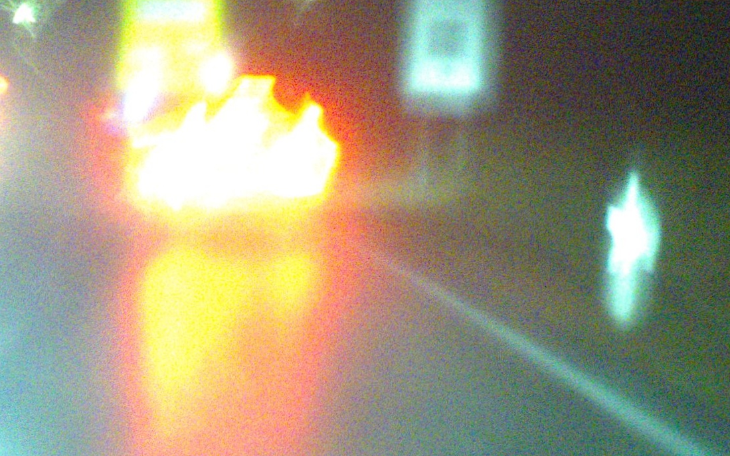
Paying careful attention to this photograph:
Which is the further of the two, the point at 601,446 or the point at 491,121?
the point at 491,121

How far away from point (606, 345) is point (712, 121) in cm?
1825

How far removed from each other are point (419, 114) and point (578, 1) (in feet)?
10.1

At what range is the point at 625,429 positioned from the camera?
1170cm

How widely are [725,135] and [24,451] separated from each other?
2355 centimetres

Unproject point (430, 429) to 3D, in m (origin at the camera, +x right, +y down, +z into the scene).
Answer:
(0.32, 0.99, 11.27)

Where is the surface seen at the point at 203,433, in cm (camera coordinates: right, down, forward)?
(-79, 100, 1111)

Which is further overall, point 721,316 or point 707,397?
point 721,316

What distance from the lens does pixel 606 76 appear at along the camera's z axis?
35914 mm

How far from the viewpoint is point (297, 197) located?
25.8 metres

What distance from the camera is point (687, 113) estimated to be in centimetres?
3594

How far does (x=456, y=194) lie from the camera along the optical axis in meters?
36.1

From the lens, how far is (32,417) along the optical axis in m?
11.6

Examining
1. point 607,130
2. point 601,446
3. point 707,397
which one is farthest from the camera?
point 607,130

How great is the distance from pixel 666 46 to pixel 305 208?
11.6 m

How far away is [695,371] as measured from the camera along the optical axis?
45.8 ft

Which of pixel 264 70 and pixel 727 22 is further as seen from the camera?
pixel 264 70

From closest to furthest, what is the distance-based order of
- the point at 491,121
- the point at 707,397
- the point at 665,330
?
the point at 707,397, the point at 665,330, the point at 491,121

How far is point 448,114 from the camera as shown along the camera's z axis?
36.0m

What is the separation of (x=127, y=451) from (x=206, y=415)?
3.88 feet

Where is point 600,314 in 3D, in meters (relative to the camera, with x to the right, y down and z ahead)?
(1.74, 0.64, 16.86)

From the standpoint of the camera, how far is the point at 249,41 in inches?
2825

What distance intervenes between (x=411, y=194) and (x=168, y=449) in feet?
84.9
